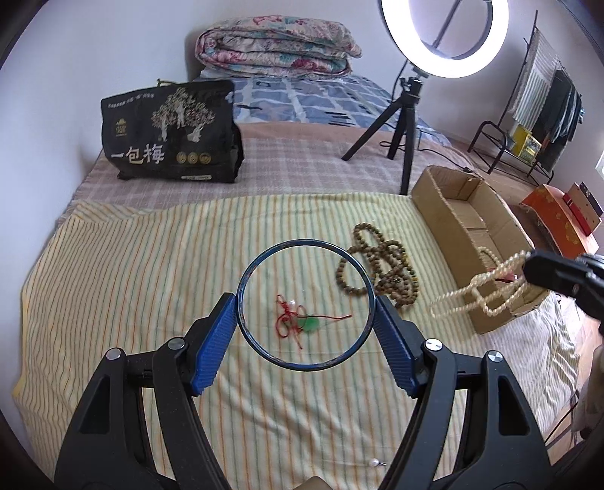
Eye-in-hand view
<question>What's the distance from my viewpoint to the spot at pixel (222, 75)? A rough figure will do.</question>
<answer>81 centimeters</answer>
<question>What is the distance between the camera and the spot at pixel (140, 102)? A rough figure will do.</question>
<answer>22 centimeters</answer>
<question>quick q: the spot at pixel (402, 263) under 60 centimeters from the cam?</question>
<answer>Yes</answer>
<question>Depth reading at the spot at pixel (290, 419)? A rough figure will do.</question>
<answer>15 centimeters</answer>
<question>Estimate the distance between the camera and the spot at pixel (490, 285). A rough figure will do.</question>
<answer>19 centimeters</answer>
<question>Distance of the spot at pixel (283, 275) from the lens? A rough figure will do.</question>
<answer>24 centimeters</answer>
